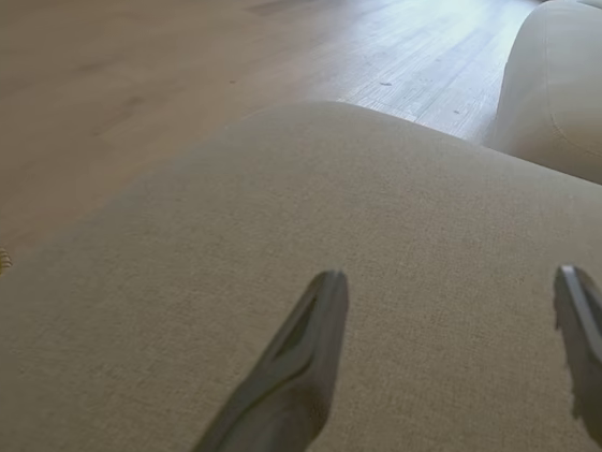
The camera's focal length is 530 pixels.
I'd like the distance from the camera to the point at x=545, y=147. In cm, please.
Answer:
64.0 cm.
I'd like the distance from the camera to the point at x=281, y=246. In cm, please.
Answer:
30.8 cm.
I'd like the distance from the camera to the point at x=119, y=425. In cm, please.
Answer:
22.0 cm.
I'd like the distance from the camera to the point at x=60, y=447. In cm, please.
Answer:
21.4 cm.
